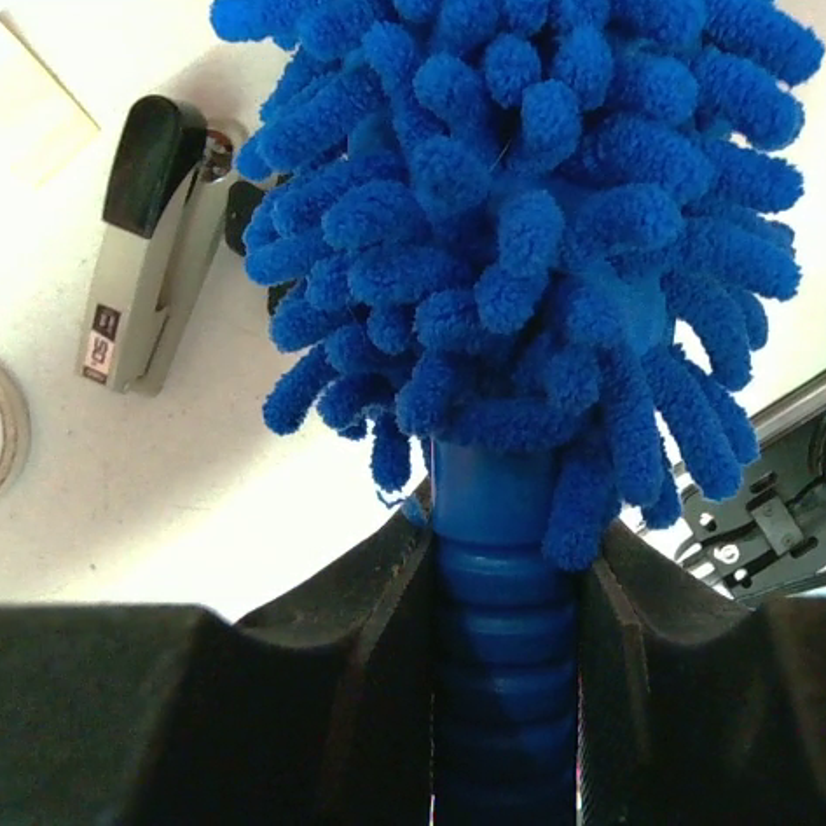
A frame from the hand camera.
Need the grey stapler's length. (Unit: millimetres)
147 mm
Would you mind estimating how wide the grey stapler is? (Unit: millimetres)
52 mm
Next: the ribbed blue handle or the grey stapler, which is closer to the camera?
the ribbed blue handle
